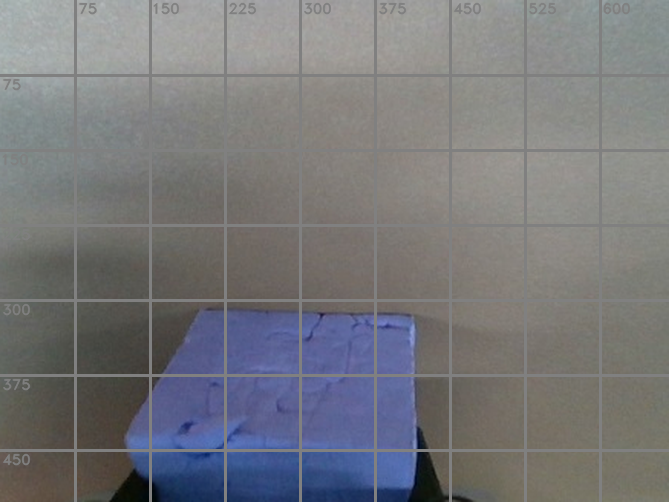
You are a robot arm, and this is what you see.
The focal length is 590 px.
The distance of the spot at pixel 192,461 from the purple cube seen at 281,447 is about 0.7 inches.
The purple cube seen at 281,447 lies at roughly 4.7 inches from the camera.
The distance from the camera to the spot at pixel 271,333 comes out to 6.3 inches.
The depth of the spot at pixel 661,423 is 6.8 inches.
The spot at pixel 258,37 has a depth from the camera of 5.6 inches.
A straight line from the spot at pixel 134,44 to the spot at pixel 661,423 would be 7.1 inches long.
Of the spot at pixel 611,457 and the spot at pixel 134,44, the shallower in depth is the spot at pixel 134,44.
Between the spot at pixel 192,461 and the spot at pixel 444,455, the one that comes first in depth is the spot at pixel 192,461.
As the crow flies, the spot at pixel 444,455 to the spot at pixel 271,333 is 2.8 inches.
